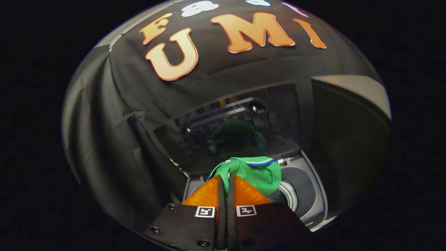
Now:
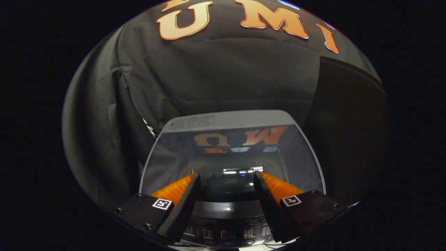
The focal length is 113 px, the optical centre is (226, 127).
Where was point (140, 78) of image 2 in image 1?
[156, 121]
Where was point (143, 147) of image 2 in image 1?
[173, 180]
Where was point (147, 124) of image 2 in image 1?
[174, 162]
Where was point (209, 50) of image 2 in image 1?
[211, 87]
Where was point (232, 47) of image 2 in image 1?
[231, 80]
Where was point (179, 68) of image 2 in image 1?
[190, 108]
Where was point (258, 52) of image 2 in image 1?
[255, 78]
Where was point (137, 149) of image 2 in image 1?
[168, 182]
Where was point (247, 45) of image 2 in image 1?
[244, 74]
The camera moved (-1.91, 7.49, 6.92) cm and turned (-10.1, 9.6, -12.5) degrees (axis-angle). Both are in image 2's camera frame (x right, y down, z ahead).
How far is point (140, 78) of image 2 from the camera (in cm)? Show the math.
Same point in image 1: (156, 121)
Lens distortion: too large to triangulate
Estimated depth ≈ 44.5 cm
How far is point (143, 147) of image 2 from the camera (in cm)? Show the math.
Same point in image 1: (173, 180)
Lens distortion: too large to triangulate
Estimated depth ≈ 60.7 cm
